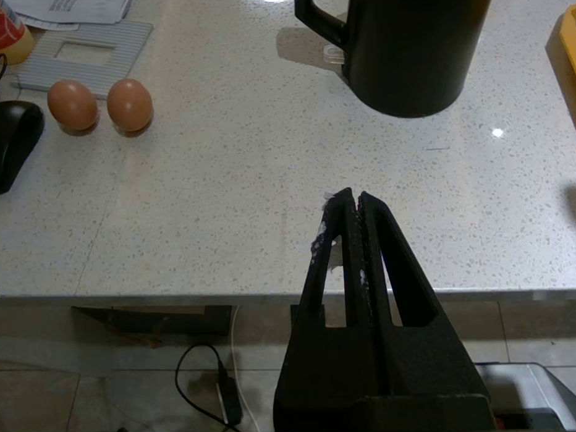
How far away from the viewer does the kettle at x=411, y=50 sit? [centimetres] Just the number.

35.4

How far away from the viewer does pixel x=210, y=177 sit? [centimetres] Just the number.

41.0

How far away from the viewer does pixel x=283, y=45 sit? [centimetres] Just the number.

48.8

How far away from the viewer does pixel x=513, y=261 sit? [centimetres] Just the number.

34.2

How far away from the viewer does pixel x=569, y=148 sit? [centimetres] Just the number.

39.1

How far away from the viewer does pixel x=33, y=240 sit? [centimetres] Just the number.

39.8

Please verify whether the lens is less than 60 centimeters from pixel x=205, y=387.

no

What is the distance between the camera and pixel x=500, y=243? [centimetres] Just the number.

35.1

